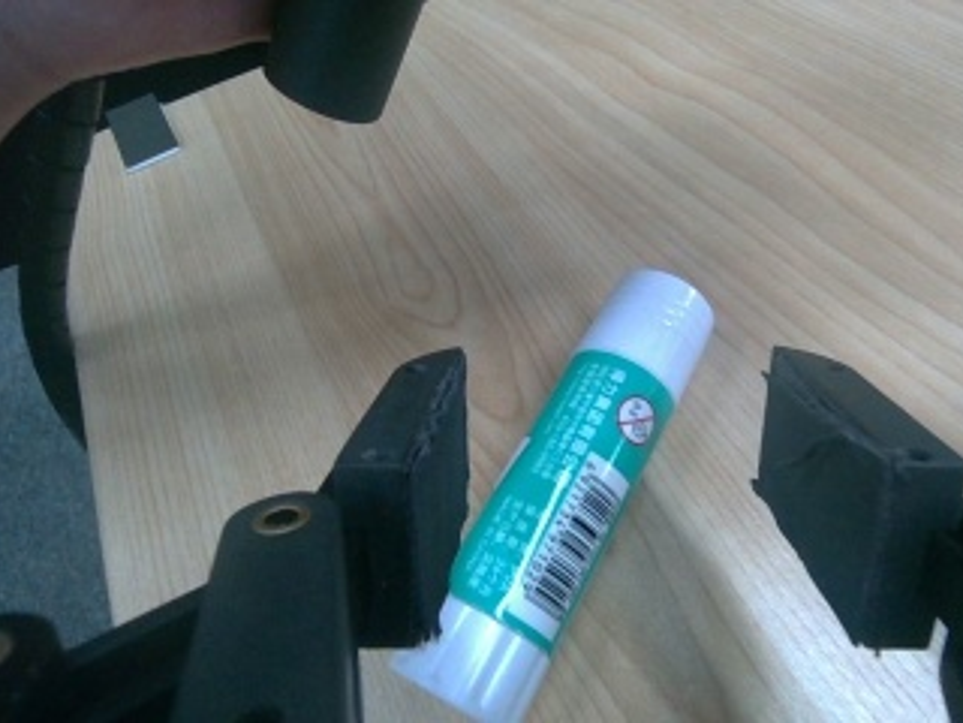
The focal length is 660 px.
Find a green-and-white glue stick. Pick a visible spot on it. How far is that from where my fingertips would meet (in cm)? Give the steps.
Where the fingertips would meet: pixel (613, 399), depth ≈ 11.2 cm
Green-and-white glue stick: pixel (537, 537), depth ≈ 11.7 cm
Forward = object depth - fingertip depth = 11.7 - 11.2 = 0.5 cm
Right of the fingertips ≈ -1.3 cm
Down from the fingertips ≈ 2.5 cm
Distance = √(forward² + right² + down²) = √(0.5² + (-1.3)² + 2.5²) = 2.9 cm
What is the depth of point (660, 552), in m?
0.136
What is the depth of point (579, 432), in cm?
12.7
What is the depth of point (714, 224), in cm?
19.1
